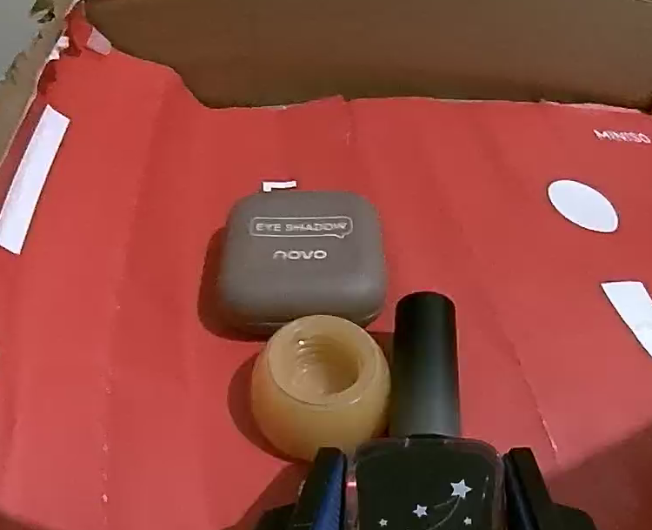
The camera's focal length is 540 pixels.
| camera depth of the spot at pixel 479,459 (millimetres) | 105 |
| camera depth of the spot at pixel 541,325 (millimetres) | 157 |
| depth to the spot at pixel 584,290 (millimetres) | 168 |
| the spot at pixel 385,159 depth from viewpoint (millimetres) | 212 |
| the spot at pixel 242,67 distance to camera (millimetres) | 223 |
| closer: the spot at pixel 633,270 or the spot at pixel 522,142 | spot at pixel 633,270 |
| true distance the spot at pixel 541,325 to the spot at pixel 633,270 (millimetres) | 53 |
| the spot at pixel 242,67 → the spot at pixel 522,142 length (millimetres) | 129 |
